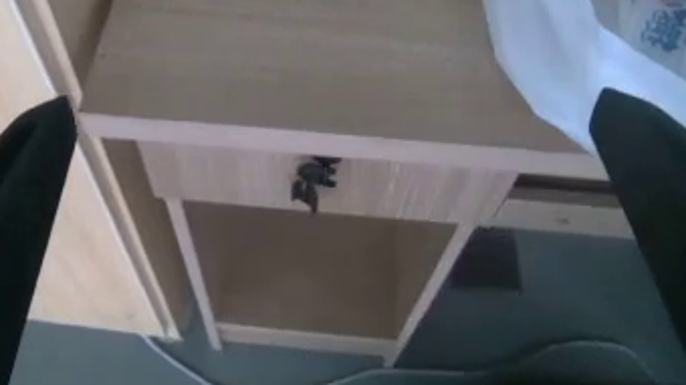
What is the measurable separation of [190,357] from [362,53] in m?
0.75

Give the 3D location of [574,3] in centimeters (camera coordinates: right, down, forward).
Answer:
(13.3, -11.1, 40.1)

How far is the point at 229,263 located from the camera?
1044 mm

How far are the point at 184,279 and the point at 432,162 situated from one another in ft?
2.08

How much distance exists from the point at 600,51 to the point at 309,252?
725 millimetres

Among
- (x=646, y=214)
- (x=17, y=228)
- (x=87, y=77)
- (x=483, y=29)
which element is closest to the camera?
(x=17, y=228)

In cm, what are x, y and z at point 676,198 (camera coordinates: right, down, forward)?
(5.1, 0.1, 11.0)

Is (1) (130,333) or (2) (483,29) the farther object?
(1) (130,333)

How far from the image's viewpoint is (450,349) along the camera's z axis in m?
1.15

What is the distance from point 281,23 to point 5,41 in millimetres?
201

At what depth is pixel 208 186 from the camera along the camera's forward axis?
56.8cm

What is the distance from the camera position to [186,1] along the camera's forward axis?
51.2 centimetres

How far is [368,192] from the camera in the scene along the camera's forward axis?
22.14 inches

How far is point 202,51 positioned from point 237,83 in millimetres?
40

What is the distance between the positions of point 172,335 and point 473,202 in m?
0.67

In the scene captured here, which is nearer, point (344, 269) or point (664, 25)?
point (664, 25)

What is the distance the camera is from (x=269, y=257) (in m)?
1.06

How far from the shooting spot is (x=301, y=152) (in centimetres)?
48.0

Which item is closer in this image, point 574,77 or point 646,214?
point 646,214

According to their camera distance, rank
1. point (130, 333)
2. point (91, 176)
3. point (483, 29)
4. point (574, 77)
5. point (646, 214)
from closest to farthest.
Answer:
point (646, 214) < point (574, 77) < point (483, 29) < point (91, 176) < point (130, 333)

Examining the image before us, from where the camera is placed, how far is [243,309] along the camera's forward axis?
1.02 metres

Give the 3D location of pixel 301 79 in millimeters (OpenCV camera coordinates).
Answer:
(-31, -82, 484)

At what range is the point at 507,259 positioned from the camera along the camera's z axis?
48.75 inches
